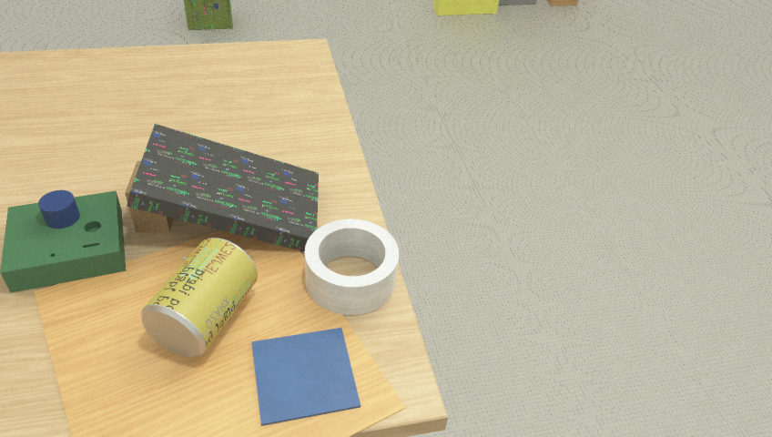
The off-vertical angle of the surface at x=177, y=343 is 0 degrees.
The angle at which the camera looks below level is 43 degrees.
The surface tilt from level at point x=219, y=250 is 6 degrees.
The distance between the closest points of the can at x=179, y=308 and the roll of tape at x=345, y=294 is 2.1 inches.
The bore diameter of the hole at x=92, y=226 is 0.7 inches.
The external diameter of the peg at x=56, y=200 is 1.5 inches.
